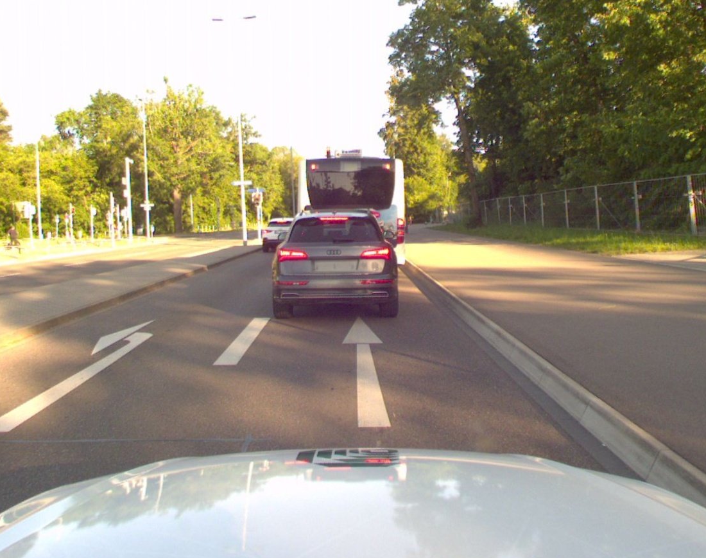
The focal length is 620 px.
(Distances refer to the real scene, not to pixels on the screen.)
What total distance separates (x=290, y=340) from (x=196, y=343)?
1148 mm

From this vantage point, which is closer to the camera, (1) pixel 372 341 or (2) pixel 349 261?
(1) pixel 372 341

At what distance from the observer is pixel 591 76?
97.4 feet

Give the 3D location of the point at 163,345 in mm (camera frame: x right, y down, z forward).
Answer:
(-2259, 764, 7503)

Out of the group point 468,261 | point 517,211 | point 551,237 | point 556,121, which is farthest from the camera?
point 517,211

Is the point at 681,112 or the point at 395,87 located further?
the point at 395,87

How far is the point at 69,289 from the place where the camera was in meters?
12.7

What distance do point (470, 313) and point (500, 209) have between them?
37.6 metres

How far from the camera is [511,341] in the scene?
6831 millimetres

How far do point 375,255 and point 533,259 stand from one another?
840 cm

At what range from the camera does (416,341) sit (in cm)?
764

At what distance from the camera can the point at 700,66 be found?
794 inches

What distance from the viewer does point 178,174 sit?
69.6 metres

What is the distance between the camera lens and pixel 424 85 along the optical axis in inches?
1524

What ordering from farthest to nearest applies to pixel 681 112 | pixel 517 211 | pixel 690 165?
pixel 517 211
pixel 681 112
pixel 690 165

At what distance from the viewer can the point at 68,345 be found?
7.66 meters

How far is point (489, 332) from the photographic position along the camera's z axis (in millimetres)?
7869

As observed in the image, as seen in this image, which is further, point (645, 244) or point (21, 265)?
point (21, 265)

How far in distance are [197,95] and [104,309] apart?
63397mm

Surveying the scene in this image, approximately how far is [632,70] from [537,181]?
1236 cm

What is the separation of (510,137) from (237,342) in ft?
118

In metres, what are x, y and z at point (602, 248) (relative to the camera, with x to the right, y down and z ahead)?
(6.98, -0.88, 17.63)

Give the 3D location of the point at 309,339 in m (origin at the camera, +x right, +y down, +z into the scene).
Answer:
(-0.57, 0.75, 8.11)
